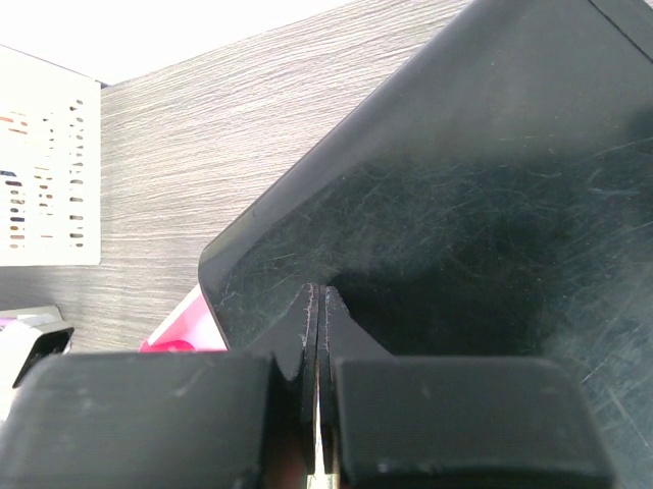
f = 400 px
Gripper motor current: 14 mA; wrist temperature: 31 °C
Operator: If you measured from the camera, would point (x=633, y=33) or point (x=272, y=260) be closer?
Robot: Point (x=633, y=33)
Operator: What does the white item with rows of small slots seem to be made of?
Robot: It seems to be made of plastic.
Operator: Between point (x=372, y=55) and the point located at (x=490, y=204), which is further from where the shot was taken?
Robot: Point (x=372, y=55)
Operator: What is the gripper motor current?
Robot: 14 mA
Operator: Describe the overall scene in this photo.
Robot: A dark gripper reaches in from the bottom of the view, above a large, scratched black item with a rounded corner. Around it is a grey surface with a wood-grain pattern, with a white perforated item at the left and a bit of bright pink showing near the gripper.
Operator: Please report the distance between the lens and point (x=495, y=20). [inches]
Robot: Approximately 5.2 in
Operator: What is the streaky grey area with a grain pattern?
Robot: It looks like a wood-effect surface, such as a tabletop or floor.
